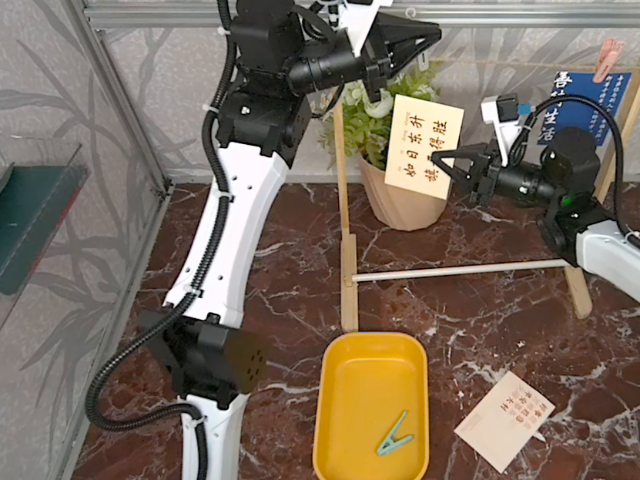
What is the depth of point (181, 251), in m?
1.109
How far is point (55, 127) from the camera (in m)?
0.923
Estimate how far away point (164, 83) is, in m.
1.081
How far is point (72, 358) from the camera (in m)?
0.953
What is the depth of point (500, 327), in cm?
100.4
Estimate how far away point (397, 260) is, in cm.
109.9
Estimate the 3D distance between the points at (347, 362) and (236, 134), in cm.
49.3
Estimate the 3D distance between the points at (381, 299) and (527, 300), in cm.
26.8
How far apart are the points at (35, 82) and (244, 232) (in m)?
0.566
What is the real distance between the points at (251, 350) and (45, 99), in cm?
61.5
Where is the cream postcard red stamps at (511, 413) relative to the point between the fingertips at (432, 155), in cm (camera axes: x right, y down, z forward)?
12.9, 39.9, 7.7
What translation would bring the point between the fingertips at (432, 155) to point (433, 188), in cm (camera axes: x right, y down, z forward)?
0.2, 4.7, 1.8
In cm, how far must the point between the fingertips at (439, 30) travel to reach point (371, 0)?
11.5
